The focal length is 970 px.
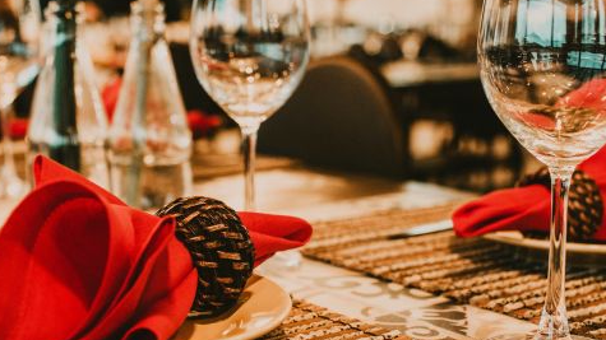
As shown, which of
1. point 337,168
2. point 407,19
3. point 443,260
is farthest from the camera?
point 407,19

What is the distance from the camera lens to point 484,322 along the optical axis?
25.8 inches

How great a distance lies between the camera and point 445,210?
1070 mm

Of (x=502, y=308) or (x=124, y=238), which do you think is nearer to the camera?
(x=124, y=238)

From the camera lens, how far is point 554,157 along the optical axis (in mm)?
570

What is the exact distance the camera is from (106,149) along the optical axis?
100 centimetres

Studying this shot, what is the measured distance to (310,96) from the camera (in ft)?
5.78

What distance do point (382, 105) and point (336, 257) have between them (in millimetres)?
790

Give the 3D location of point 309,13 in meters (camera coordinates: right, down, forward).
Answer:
(0.01, -0.14, 0.84)

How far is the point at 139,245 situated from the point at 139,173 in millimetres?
477

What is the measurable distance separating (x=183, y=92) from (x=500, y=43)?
8.94 ft

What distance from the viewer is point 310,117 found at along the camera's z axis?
1.76 metres

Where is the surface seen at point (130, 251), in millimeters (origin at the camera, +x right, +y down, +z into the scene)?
(-94, 45, 526)

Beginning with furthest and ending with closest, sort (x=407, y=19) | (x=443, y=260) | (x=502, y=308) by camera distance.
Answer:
(x=407, y=19), (x=443, y=260), (x=502, y=308)

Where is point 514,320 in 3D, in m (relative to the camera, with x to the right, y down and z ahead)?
(0.14, 0.10, 0.67)

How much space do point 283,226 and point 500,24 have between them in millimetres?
202

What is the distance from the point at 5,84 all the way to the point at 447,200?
0.55 metres

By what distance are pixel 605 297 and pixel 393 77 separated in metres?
3.57

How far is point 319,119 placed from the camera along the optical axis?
1726mm

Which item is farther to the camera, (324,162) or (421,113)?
(421,113)

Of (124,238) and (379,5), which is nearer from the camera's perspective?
(124,238)

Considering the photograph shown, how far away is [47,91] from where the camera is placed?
37.8 inches

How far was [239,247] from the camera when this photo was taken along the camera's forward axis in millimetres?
570
